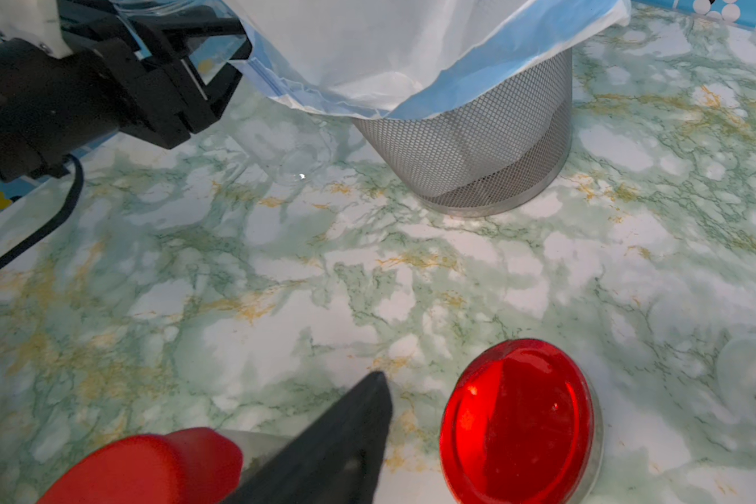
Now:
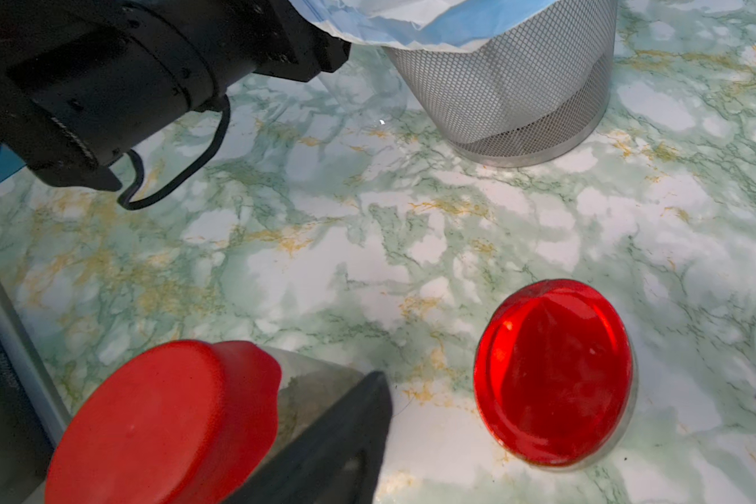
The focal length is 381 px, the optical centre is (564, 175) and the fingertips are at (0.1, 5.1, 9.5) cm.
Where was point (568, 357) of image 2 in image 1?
[531, 417]
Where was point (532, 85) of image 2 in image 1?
[493, 141]
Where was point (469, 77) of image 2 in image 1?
[431, 138]
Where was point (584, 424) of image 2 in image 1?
[548, 483]
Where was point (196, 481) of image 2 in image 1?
out of view
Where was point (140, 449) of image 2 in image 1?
out of view
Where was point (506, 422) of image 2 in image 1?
[472, 489]
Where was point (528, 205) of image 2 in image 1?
[496, 253]
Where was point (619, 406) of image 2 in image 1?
[581, 461]
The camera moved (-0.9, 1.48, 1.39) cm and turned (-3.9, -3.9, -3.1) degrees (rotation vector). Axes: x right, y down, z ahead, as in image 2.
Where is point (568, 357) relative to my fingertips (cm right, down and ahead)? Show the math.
Match in image 1: (531, 417)
Lens distortion: small, but non-square pixels can throw off triangulation
Estimated depth ≈ 14.8 cm
Right of the camera ≈ 0.2 cm
Down from the camera ≈ 6.6 cm
From the fingertips = (right, down, depth) − fingertips = (0.2, 6.6, 14.8) − (0.1, 5.1, 9.5) = (0.1, 1.5, 5.3) cm
Would closing now pinch that exact spot? no
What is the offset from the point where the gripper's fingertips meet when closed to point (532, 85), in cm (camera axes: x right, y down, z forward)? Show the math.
Match in image 1: (493, 141)
Lens distortion: small, but non-square pixels can throw off triangulation
Estimated depth ≈ 28.5 cm
Right of the camera ≈ -2.4 cm
Down from the camera ≈ -6.3 cm
From the fingertips = (right, down, depth) − fingertips = (-2.4, -6.3, 28.5) − (0.1, 5.1, 9.5) = (-2.5, -11.4, 19.0) cm
Would closing now pinch that exact spot? no
